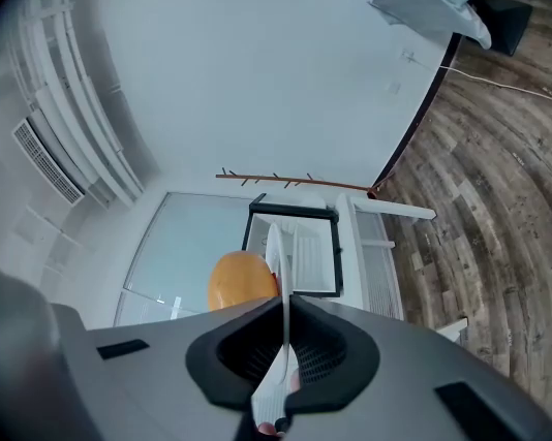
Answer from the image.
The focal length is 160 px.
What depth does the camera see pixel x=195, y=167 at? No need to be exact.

It's roughly 155 centimeters from the lens.

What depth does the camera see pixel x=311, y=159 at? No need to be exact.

It's roughly 134 centimeters from the lens.

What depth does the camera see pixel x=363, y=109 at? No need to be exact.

It's roughly 90 centimeters from the lens.

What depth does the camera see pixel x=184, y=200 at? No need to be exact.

It's roughly 147 centimeters from the lens.

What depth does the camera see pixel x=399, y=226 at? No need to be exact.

It's roughly 113 centimeters from the lens.

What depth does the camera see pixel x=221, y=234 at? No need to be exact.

It's roughly 128 centimeters from the lens.

